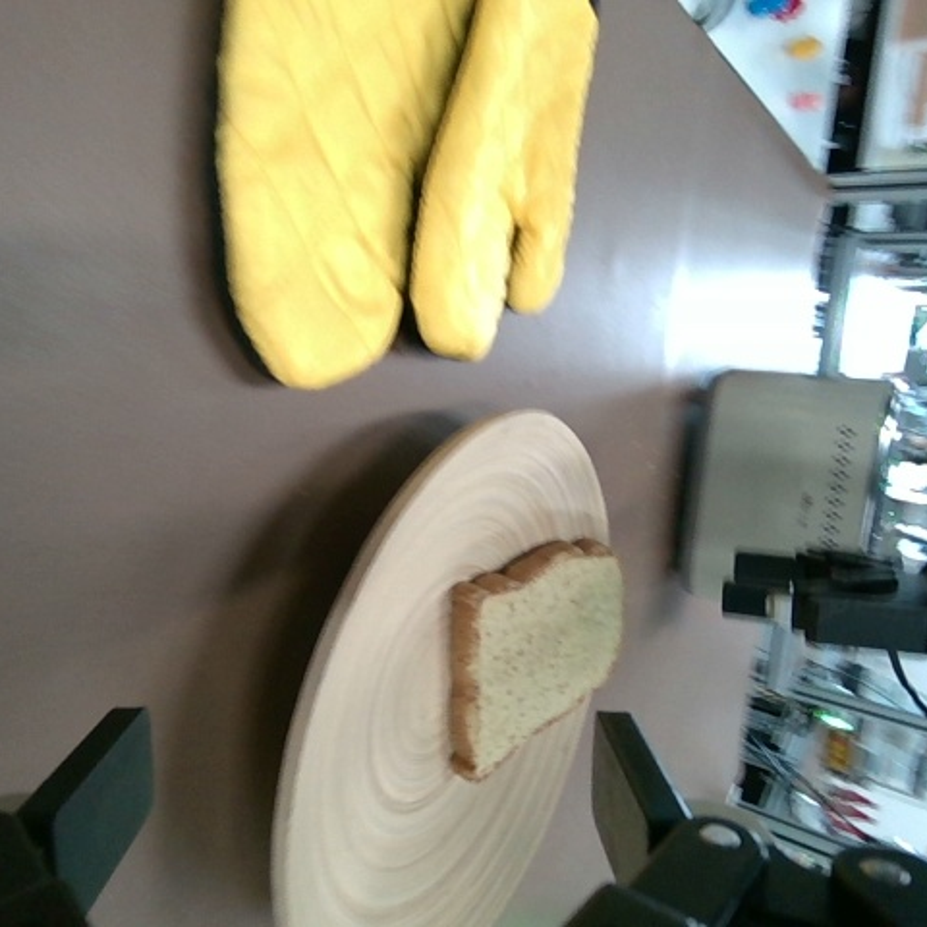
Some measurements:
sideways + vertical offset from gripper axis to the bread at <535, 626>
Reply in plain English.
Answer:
To center the bread at <535, 626> on the tool axis, the gripper moves 77 mm right and 51 mm down.
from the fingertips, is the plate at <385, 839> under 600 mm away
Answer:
Yep.
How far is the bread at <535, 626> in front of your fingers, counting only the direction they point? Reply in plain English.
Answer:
Counting only the direction the gripper points, the bread at <535, 626> is ahead of the jaw tips by 265 mm.
